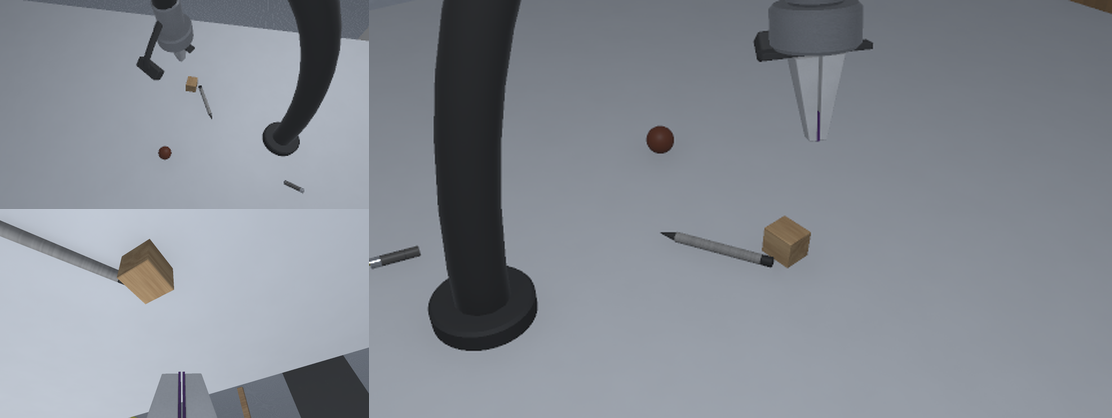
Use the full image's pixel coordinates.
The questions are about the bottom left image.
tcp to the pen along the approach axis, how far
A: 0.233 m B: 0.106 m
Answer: B: 0.106 m
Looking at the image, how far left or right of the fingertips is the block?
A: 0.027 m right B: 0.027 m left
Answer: B: 0.027 m left
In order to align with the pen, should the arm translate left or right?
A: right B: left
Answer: B: left
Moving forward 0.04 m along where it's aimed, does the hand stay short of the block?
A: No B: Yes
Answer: B: Yes
